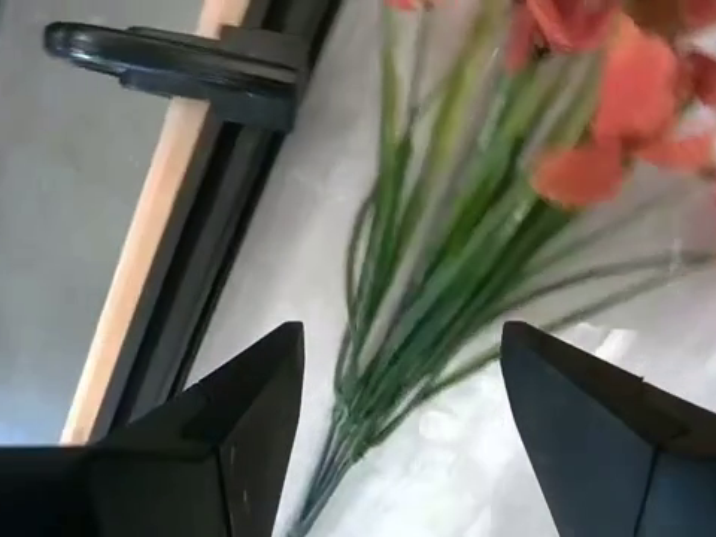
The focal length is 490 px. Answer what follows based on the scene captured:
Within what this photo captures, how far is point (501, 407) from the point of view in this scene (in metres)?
0.163

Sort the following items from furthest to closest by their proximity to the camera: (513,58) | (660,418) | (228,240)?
(228,240) > (513,58) > (660,418)

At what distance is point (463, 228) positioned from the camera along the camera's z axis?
5.66 inches

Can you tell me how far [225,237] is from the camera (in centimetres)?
16.3

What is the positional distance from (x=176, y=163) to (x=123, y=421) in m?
0.104

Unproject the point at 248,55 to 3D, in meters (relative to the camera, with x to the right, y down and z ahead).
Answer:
(-0.031, -0.060, 0.137)

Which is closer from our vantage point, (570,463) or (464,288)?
(570,463)

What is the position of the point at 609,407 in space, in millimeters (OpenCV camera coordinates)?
(36, 20, 68)

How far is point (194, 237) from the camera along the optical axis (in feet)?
0.536

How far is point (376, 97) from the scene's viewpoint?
0.490 feet

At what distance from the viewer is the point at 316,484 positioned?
0.185 metres

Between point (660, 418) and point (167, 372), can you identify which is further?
point (167, 372)

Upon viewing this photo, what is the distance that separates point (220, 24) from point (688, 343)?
0.170 meters

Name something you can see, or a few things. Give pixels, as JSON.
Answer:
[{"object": "red-orange spray", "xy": [670, 105]}]

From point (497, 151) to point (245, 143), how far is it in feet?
0.251

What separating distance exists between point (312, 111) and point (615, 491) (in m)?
0.130

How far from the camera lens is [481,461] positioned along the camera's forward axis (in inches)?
6.66

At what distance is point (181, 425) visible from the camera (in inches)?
2.44
